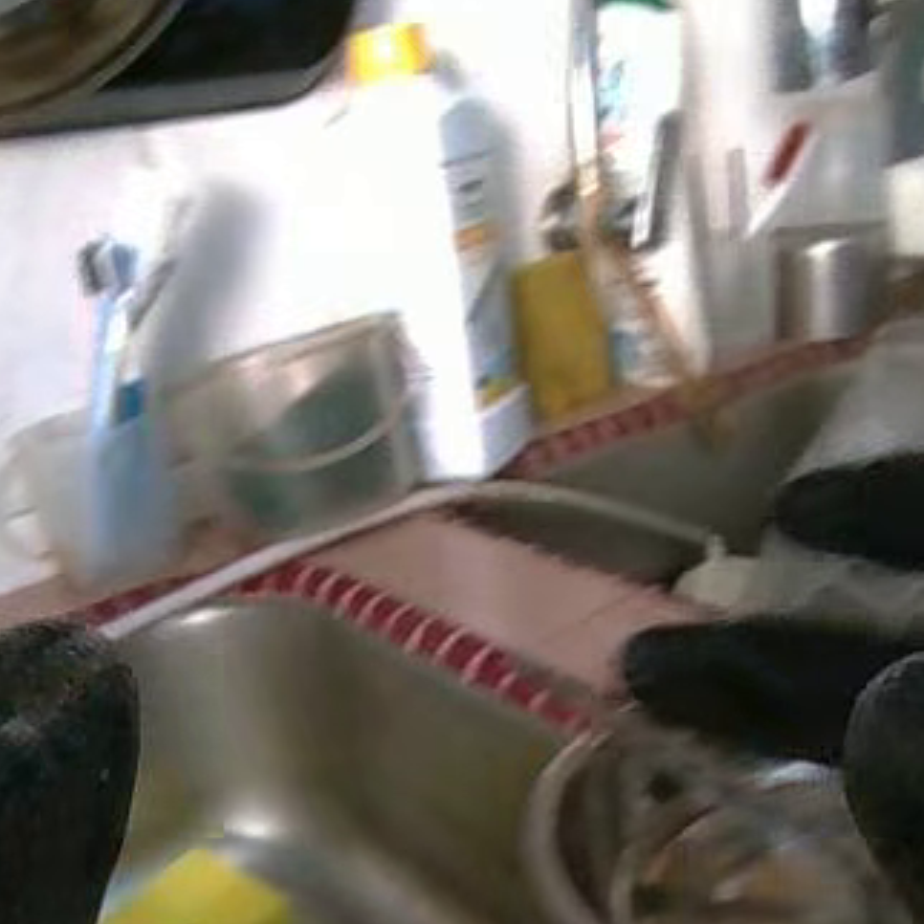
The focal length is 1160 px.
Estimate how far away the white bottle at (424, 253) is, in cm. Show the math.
Actual size ≈ 22.5 cm
Endpoints: (396, 27), (453, 477)
Apparent size = sqrt((453 - 396)^2 + (477 - 27)^2) = 454 px
Distance from the camera = focal length * actual size / apparent size = 1160 * 22.5 / 454 = 57.5 cm
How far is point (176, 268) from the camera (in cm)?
60.8
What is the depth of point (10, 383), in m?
0.577
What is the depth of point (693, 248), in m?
0.714
